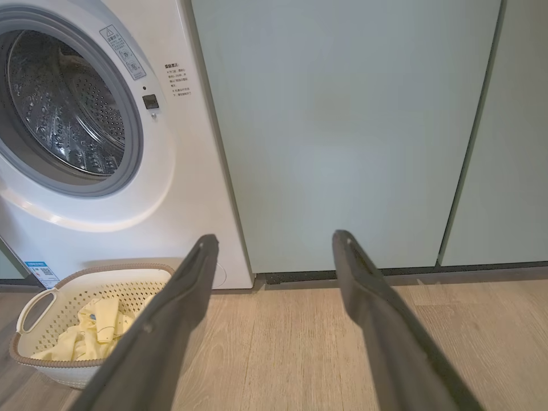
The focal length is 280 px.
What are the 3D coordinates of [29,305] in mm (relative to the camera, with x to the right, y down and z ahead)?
(-494, 202, 548)

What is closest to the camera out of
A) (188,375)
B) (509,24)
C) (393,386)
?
(393,386)

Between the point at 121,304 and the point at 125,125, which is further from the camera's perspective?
the point at 121,304

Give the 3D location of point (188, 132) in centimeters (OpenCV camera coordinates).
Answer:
(-14.7, -12.5, 47.7)

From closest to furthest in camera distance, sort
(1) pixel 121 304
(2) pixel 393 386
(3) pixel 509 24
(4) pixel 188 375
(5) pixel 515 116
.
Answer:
1. (2) pixel 393 386
2. (3) pixel 509 24
3. (5) pixel 515 116
4. (4) pixel 188 375
5. (1) pixel 121 304

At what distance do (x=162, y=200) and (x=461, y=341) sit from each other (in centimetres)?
66.9

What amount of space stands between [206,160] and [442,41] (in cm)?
40.8

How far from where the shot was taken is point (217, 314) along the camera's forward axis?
0.680m

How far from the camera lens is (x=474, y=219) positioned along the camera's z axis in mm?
546

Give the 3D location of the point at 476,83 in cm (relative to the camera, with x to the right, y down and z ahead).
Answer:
(30.6, -18.6, 41.2)

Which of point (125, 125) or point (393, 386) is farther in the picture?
point (125, 125)

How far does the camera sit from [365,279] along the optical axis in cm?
8.3

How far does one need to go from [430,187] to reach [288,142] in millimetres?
275

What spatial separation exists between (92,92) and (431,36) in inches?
22.44

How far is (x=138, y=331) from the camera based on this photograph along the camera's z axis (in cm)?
6.6

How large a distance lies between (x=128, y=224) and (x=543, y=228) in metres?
0.869

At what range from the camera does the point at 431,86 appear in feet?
1.375

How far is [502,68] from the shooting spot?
1.303 ft

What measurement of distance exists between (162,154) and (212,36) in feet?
0.748

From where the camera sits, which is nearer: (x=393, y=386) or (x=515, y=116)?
(x=393, y=386)

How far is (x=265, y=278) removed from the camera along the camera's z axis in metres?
0.741

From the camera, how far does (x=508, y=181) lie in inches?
19.56

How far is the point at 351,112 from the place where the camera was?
1.468ft
